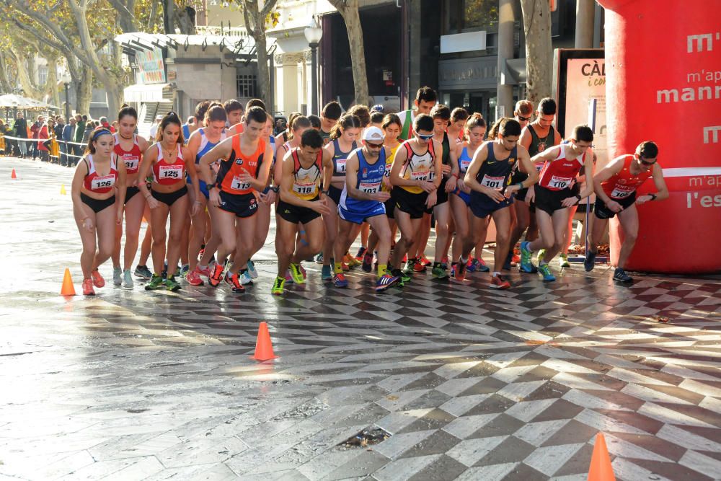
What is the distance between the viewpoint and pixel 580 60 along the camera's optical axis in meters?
11.0

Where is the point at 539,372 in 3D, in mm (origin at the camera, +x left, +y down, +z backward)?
(-1218, 897, -5957)

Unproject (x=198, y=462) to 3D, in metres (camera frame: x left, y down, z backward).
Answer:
(0.84, 1.15, -4.55)

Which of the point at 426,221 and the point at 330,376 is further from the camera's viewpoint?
the point at 426,221

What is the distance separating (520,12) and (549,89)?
8.79 m

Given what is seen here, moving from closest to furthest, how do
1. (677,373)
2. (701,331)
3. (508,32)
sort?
(677,373) → (701,331) → (508,32)

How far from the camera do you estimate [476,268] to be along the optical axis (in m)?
10.5

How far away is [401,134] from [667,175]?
10.2 feet

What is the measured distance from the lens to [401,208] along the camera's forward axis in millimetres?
9477

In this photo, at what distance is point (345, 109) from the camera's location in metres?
30.8

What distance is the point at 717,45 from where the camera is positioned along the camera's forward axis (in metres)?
9.45

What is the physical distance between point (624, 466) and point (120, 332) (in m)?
4.50

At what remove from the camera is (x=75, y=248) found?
39.7ft

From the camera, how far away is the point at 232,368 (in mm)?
6266

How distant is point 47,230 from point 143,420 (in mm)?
9611

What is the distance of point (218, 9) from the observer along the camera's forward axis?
172 ft

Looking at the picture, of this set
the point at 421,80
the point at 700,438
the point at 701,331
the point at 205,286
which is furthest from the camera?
the point at 421,80

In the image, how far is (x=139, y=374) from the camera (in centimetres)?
611

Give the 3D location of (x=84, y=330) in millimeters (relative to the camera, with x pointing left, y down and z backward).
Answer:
(2337, 764, -7426)

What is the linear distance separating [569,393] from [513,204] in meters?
4.87

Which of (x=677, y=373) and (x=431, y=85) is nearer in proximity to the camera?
(x=677, y=373)

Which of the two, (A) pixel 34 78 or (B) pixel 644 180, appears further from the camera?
(A) pixel 34 78

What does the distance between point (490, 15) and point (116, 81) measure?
19.5 metres
